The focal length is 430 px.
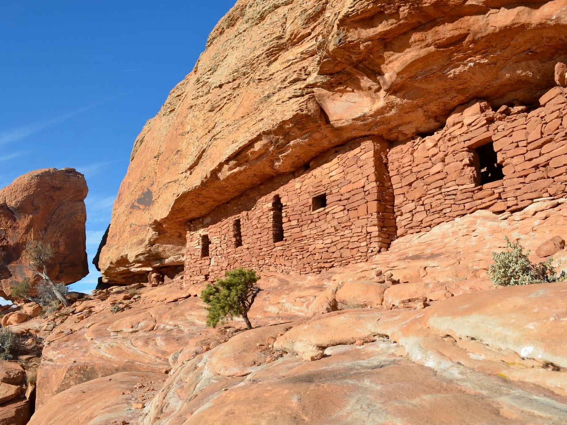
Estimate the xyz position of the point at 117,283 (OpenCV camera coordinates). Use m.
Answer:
(-7.53, 3.23, 19.43)

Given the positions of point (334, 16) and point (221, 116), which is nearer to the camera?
point (334, 16)

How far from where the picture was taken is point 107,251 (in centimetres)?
1716

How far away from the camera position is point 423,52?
688 centimetres

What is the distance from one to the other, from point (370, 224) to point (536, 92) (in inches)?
140

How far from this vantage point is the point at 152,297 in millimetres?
13293

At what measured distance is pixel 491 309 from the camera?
273 cm

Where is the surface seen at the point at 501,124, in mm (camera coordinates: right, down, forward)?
(3588, -1443, 6996)

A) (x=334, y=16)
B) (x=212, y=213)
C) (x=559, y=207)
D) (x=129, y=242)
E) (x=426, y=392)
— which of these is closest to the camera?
(x=426, y=392)

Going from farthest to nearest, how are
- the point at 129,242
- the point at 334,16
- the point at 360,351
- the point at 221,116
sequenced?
the point at 129,242, the point at 221,116, the point at 334,16, the point at 360,351

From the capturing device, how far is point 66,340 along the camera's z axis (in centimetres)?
1045

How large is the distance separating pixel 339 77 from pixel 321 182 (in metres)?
2.35

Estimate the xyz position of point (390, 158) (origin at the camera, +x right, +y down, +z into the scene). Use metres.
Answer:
(2.15, -1.09, 8.59)

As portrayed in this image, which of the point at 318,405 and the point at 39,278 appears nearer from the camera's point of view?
the point at 318,405

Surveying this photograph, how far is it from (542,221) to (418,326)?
3908 mm

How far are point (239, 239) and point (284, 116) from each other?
423cm

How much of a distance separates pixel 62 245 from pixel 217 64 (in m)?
19.1

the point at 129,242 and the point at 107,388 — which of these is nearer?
the point at 107,388

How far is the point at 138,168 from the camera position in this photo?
50.9 feet

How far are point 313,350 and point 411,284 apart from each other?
7.23ft

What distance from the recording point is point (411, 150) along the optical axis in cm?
823

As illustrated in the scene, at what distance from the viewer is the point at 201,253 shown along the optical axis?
13009mm

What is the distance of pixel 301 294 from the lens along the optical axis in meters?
7.83
